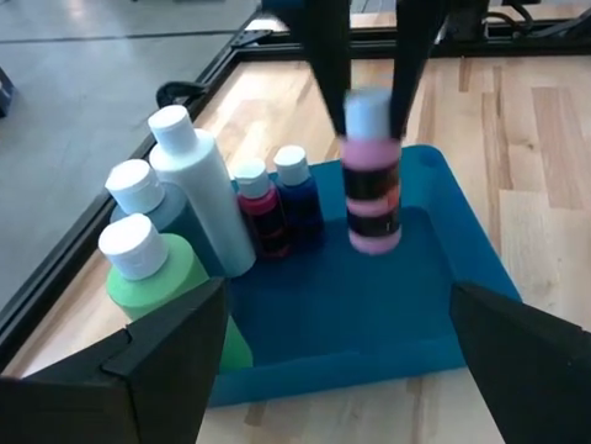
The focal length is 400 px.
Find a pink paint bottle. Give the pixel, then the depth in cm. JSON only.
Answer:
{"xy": [371, 185], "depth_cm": 22.3}

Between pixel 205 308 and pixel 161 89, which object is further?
pixel 161 89

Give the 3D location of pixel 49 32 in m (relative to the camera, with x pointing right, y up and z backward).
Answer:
(-2.307, 1.776, -3.774)

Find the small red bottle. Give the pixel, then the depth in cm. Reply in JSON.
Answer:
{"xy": [261, 212], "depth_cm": 33.7}

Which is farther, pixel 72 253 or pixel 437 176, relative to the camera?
pixel 72 253

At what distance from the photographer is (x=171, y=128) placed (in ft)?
0.877

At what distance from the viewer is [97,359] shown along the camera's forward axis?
0.209 ft

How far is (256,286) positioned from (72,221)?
1846 mm

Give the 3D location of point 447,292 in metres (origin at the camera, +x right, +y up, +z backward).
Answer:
(0.126, -0.059, -0.327)

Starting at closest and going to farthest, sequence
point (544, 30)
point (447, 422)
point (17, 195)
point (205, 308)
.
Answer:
1. point (205, 308)
2. point (447, 422)
3. point (544, 30)
4. point (17, 195)

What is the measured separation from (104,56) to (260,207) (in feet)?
11.397

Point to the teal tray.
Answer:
(442, 304)

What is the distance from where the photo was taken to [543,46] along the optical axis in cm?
53.8

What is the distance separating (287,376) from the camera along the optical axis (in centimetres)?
25.7

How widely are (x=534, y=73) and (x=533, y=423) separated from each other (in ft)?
1.888

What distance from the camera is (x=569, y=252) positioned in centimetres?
33.3

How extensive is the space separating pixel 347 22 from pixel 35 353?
0.373 m

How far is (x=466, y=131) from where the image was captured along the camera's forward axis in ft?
1.523

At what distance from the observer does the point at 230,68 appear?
2.199ft

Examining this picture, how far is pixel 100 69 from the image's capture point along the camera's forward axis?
302.1 cm
